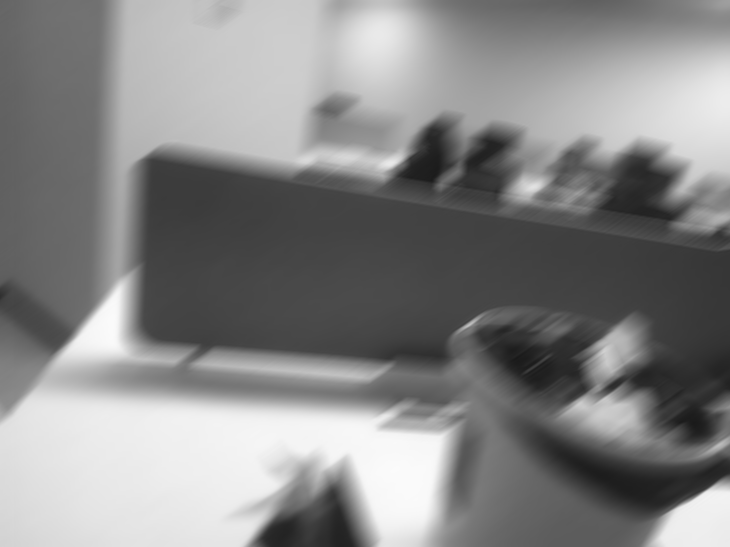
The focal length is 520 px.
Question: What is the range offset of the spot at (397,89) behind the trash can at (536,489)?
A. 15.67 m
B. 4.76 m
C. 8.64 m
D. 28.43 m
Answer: B

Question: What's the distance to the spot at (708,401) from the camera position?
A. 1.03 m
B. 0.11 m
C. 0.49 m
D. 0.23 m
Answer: C

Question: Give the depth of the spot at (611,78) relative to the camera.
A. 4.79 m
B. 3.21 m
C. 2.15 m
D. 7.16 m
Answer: A

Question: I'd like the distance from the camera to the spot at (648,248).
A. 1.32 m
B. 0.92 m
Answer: B

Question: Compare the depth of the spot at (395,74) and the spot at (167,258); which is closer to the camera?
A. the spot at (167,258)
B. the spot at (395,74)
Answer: A

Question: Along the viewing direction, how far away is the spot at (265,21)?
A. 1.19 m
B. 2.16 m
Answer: B

